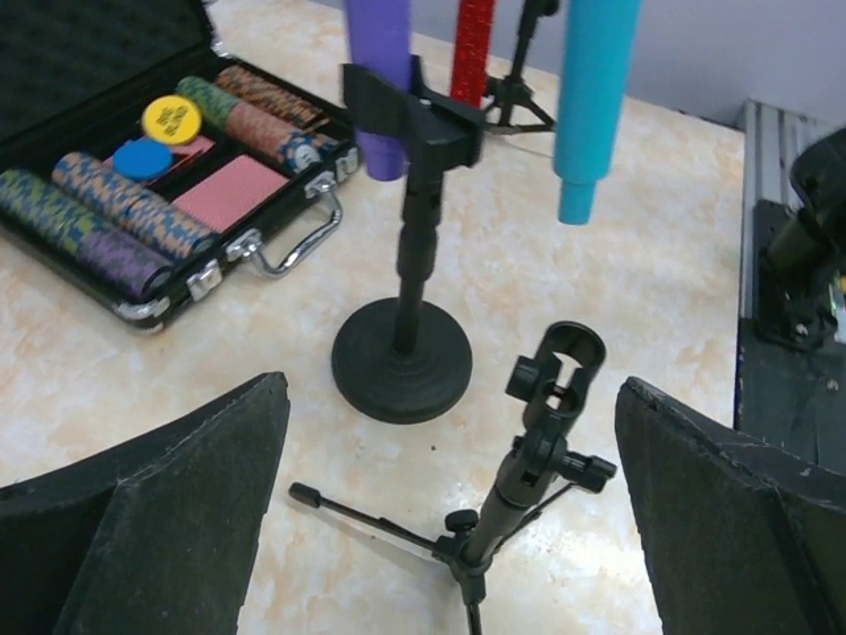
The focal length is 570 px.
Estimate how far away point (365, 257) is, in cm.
51.6
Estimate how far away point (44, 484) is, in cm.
7.9
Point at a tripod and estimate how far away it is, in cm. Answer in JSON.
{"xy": [539, 459], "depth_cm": 21.0}
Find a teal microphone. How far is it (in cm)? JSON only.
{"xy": [590, 99], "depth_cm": 27.6}
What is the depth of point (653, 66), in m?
0.767
